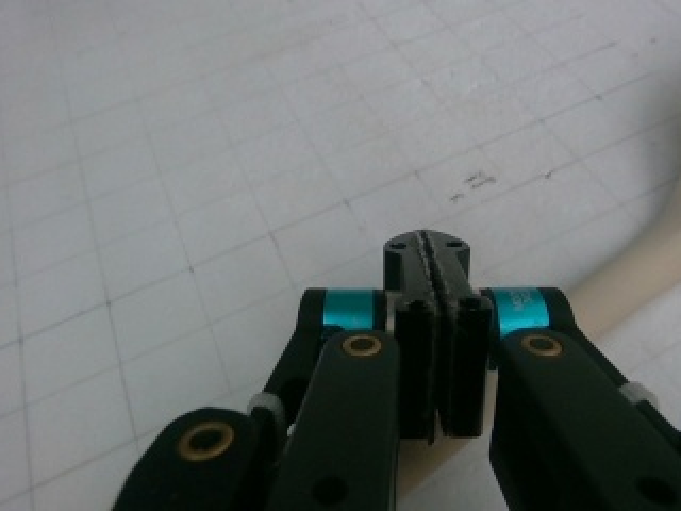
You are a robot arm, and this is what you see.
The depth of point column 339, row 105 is 16.1 centimeters.
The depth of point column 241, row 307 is 12.6 centimeters.
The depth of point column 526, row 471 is 5.9 centimeters.
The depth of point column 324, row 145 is 15.2 centimeters.
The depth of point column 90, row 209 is 15.0 centimeters.
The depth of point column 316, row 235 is 13.5 centimeters.
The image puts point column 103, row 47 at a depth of 19.3 centimeters.
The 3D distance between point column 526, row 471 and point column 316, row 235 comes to 8.9 centimeters.
